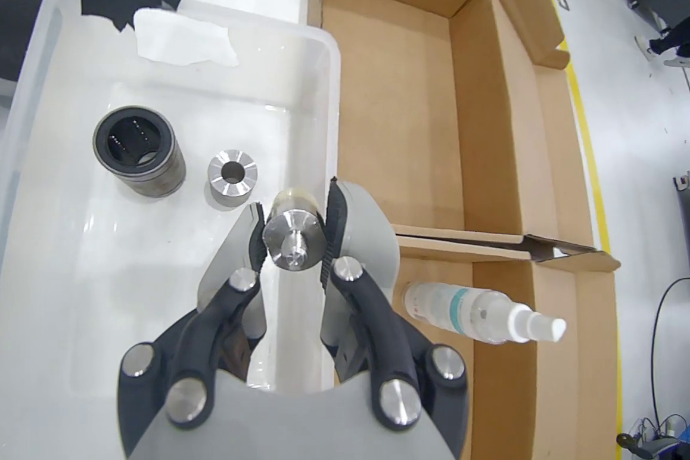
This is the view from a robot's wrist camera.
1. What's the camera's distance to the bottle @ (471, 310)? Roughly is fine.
21 centimetres
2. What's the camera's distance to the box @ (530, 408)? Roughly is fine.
25 centimetres
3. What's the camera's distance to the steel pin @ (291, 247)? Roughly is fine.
11 centimetres
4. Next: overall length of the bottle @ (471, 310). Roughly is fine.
13 centimetres
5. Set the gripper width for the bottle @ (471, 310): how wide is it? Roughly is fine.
4 centimetres
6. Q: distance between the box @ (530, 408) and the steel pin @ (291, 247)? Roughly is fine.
31 centimetres
